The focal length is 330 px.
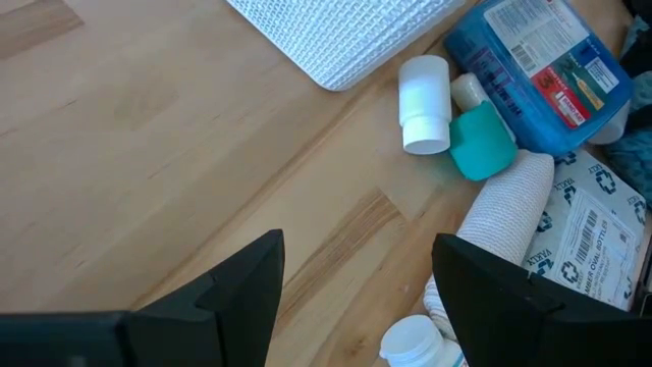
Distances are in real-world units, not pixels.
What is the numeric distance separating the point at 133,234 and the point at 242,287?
157 millimetres

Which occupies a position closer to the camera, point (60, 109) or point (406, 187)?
point (60, 109)

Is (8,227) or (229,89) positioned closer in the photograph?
(8,227)

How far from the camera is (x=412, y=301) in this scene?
264mm

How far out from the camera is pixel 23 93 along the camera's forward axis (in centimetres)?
18.2

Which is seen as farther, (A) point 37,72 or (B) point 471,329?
(A) point 37,72

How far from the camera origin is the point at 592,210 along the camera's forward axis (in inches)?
12.44

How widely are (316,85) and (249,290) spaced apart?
0.712 feet

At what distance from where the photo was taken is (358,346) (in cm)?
23.8

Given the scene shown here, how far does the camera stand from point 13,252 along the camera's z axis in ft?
0.553

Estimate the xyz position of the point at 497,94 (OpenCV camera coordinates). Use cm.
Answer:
(15.5, -8.6, 30.0)

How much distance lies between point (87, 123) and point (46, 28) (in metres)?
0.061

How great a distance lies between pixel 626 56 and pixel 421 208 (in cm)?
30.2

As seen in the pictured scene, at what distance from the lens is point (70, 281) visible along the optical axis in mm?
176

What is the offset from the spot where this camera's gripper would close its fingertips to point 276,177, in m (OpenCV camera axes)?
(-0.047, -0.026, 0.126)

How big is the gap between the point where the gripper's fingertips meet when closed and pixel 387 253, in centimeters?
16.1

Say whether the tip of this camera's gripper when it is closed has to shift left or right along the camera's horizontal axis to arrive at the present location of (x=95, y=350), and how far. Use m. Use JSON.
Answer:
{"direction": "left", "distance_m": 0.036}

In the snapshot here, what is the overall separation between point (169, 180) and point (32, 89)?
0.288 feet

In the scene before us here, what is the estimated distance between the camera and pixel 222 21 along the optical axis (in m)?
0.238

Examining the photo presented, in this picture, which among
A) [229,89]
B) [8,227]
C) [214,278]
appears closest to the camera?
[214,278]

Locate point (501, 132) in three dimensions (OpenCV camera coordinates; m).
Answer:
(0.146, -0.047, 0.277)

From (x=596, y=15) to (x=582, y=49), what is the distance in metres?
0.232

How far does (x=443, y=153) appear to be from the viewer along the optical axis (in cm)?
30.6

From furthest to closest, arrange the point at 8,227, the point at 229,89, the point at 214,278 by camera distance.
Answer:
the point at 229,89, the point at 8,227, the point at 214,278

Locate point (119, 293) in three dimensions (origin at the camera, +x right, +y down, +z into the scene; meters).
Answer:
(-0.118, 0.059, 0.184)

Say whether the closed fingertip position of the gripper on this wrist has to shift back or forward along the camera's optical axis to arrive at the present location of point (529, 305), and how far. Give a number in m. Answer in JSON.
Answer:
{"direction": "back", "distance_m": 0.048}

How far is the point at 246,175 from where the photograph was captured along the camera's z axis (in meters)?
0.227
